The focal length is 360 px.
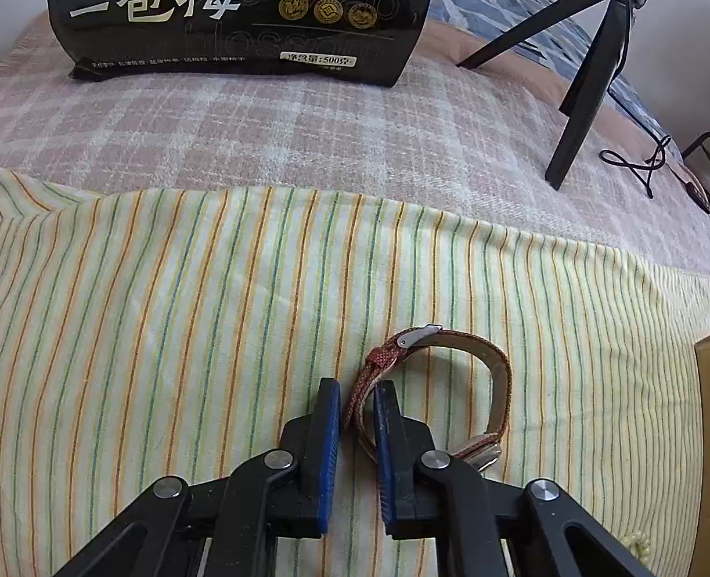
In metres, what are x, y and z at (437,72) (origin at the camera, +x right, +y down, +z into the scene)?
(0.063, -0.168, 0.235)

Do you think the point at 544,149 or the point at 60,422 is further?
the point at 544,149

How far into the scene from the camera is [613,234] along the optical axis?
20.9 centimetres

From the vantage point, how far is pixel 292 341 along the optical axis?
0.125 meters

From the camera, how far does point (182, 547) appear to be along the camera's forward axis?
4.9 cm

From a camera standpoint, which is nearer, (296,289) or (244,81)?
(296,289)

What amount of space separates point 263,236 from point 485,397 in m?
0.111

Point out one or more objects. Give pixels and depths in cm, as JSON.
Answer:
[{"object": "black snack bag", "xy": [248, 9], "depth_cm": 14.9}, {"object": "black tripod", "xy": [591, 67], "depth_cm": 17.1}, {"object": "pink checked blanket", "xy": [248, 125], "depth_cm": 16.5}]

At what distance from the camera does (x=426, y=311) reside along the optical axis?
143 mm

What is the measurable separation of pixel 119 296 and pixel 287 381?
0.071 metres

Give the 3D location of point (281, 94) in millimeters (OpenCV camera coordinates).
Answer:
(-42, -112, 182)

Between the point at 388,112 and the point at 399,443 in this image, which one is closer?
the point at 399,443

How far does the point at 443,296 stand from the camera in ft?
0.486

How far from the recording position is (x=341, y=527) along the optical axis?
102mm

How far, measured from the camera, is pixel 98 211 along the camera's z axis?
11.9 centimetres

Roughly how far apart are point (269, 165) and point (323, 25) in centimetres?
9.8

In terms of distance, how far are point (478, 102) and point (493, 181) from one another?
8.9 cm

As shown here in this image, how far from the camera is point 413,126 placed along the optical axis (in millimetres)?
195
